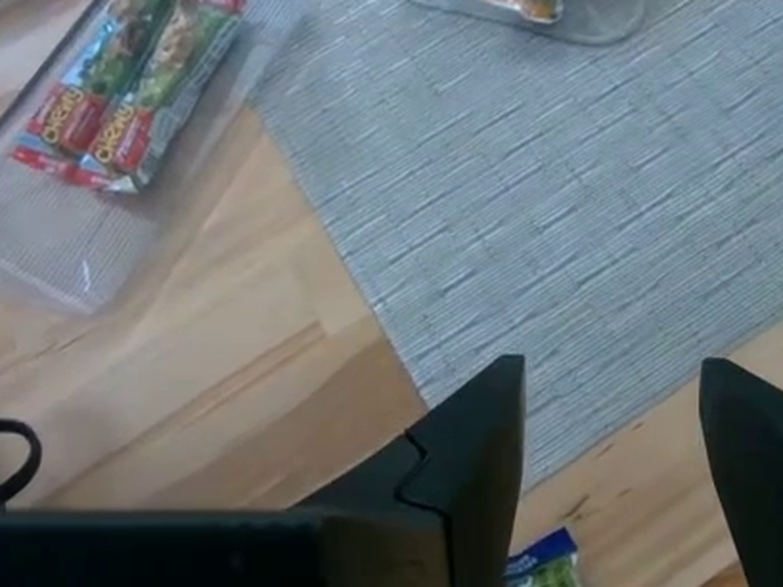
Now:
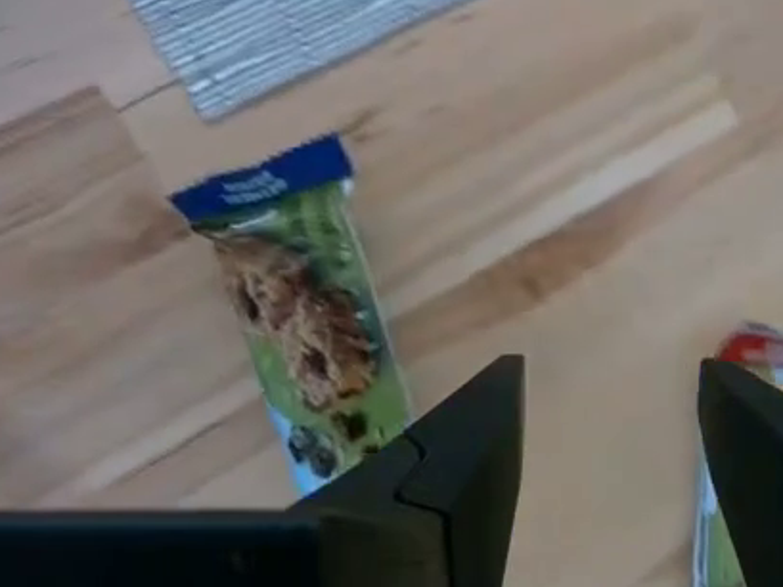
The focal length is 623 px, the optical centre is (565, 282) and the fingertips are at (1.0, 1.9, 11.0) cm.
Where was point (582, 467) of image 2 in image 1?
out of view
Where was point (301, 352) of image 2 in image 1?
out of view
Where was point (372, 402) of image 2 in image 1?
out of view
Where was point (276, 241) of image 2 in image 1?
out of view
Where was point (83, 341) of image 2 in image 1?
out of view
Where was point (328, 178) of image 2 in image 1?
[561, 554]
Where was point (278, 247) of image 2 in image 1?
out of view
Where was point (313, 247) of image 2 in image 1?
out of view
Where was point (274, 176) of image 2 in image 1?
[530, 556]
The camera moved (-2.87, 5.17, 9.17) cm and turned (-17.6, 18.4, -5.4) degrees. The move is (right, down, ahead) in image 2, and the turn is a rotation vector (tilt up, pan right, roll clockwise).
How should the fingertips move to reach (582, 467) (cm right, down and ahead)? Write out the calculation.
Match in image 1: out of view, so can't triangulate
Depth by eye ≈ 18.2 cm
Right of the camera = (x − centre x) × depth / focal length = (582 − 565) × 18.2 / 623 = 0.5 cm
Down from the camera = (y − centre y) × depth / focal length = (467 − 282) × 18.2 / 623 = 5.4 cm
From the fingertips = (right, down, depth) − fingertips = (0.5, 5.4, 18.2) − (1.0, 1.9, 11.0) = (-0.5, 3.5, 7.2) cm
If I closed now, would that point be between the fingertips? no
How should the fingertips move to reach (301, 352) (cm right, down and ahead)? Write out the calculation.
Match in image 1: out of view, so can't triangulate
Depth by eye ≈ 14.9 cm
Right of the camera = (x − centre x) × depth / focal length = (301 − 565) × 14.9 / 623 = -6.3 cm
Down from the camera = (y − centre y) × depth / focal length = (352 − 282) × 14.9 / 623 = 1.7 cm
From the fingertips = (right, down, depth) − fingertips = (-6.3, 1.7, 14.9) − (1.0, 1.9, 11.0) = (-7.3, -0.2, 3.9) cm
If I closed now, would that point be between the fingertips? no
